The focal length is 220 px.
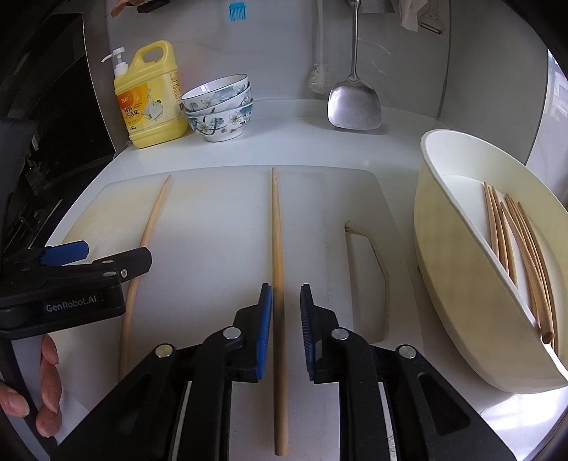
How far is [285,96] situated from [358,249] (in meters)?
0.37

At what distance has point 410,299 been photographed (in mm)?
126

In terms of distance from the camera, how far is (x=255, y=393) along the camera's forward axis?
0.307 feet

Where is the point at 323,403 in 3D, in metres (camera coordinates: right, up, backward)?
(0.020, -0.084, -0.089)

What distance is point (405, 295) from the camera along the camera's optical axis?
129 mm

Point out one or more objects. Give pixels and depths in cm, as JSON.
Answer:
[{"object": "cream bin", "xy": [444, 220], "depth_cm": 9.5}]

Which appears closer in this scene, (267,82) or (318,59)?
(318,59)

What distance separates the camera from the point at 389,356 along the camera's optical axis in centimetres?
6.7

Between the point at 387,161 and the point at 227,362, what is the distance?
299 mm

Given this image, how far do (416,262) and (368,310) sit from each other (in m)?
0.07

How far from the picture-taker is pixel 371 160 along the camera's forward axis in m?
0.26

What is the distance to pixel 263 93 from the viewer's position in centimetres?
36.2

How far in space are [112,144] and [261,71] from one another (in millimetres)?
374

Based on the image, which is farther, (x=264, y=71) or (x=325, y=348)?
(x=264, y=71)

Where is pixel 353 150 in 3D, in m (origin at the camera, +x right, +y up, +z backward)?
(0.098, 0.130, -0.283)

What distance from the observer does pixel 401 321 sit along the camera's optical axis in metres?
0.12

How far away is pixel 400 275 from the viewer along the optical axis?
0.14m

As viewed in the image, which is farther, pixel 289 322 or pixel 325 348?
pixel 289 322
